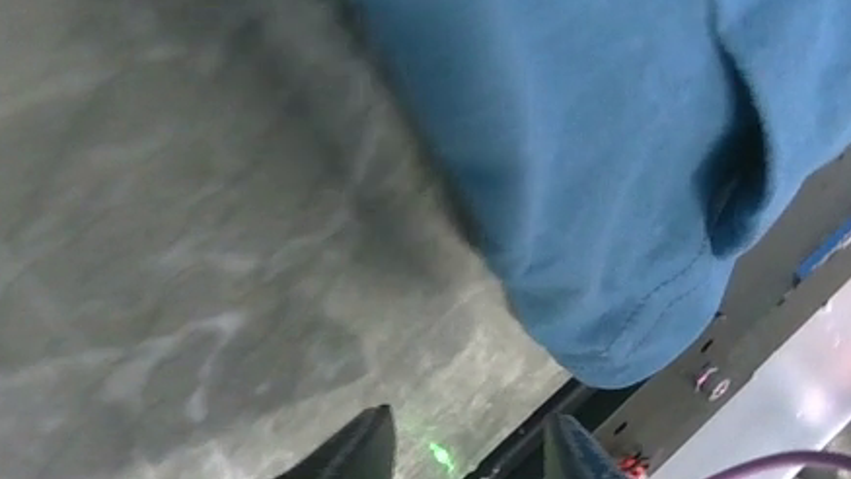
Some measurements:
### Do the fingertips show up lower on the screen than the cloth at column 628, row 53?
Yes.

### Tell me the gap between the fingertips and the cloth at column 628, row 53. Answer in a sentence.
The cloth at column 628, row 53 is located 7.5 centimetres from the end effector's fingertips.

